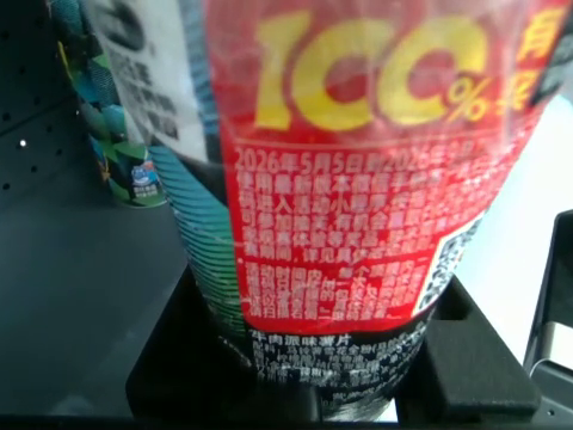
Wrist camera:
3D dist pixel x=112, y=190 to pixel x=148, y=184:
35mm
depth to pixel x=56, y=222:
296mm
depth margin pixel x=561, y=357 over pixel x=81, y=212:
87mm
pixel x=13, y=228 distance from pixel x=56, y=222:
30mm
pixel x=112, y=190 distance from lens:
303mm
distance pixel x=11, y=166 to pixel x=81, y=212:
59mm
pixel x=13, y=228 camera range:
287mm
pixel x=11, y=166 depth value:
287mm
